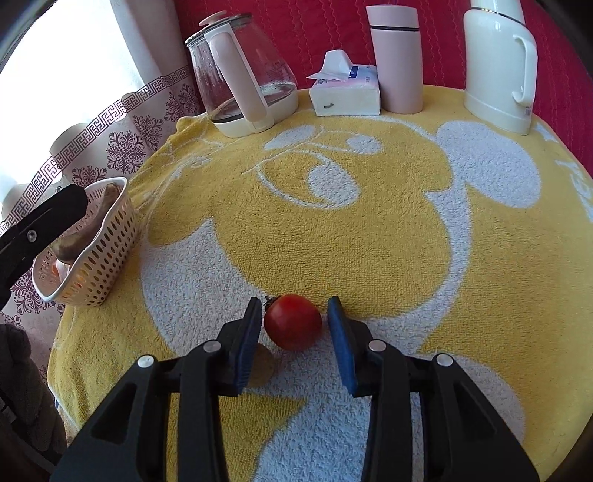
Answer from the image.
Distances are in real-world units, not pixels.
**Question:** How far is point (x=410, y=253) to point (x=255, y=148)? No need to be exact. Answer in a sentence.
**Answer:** As the crow flies, point (x=410, y=253) to point (x=255, y=148) is 21 cm.

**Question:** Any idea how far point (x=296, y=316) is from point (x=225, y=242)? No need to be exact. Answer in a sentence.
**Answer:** The actual distance between point (x=296, y=316) and point (x=225, y=242) is close to 10 cm.

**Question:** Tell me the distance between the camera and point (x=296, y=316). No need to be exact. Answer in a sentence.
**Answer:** Seen from the camera, point (x=296, y=316) lies at a depth of 10 cm.

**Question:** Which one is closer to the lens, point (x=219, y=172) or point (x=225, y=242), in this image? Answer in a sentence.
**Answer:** Of point (x=219, y=172) and point (x=225, y=242), the one in front from the camera's view is point (x=225, y=242).

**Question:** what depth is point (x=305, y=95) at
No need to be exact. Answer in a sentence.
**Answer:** The camera is separated from point (x=305, y=95) by 34 cm.

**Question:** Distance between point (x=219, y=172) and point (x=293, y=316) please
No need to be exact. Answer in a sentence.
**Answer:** Measured point to point, point (x=219, y=172) and point (x=293, y=316) are 20 cm apart.

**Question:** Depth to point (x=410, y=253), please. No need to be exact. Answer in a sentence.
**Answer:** The image puts point (x=410, y=253) at a depth of 13 cm.

